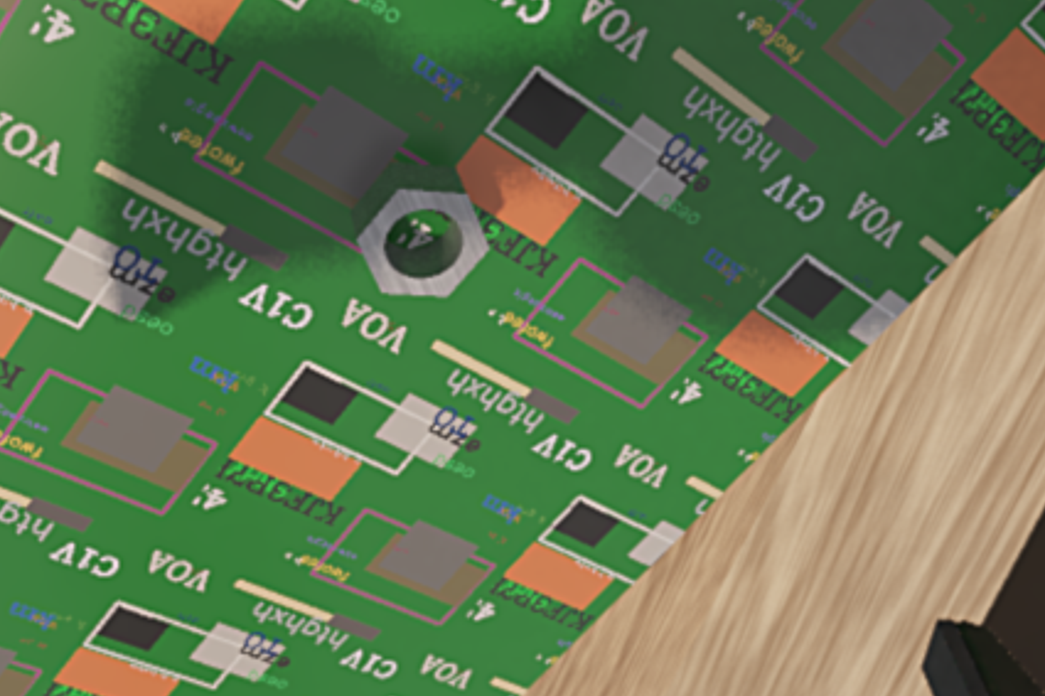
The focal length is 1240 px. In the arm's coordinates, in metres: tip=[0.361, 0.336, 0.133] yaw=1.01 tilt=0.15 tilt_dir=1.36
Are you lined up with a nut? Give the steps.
Nut: pixel (431, 259)
Going straight down, the gripper lands at: (364, 340)
Offset right in the image ~ 0.010 m
Offset up in the image ~ 0.014 m
Image right, in the arm's axes = (cos(yaw), sin(yaw)) = (cos(1.01), sin(1.01)) = (0.532, 0.847)
Image up, in the arm's axes = (-sin(yaw), cos(yaw)) = (-0.847, 0.532)
Move = offset right * image right + offset up * image up = 0.010 * (0.532, 0.847) + 0.014 * (-0.847, 0.532) = (-0.007, 0.016) m
Goal = tip + move = (0.361, 0.336) + (-0.007, 0.016) = (0.354, 0.352) m
Distance to move = sqrt((-0.007)**2 + 0.016**2) = 0.017 m
Lined up (within 0.02 m)? 0.017 < 0.02, so yes
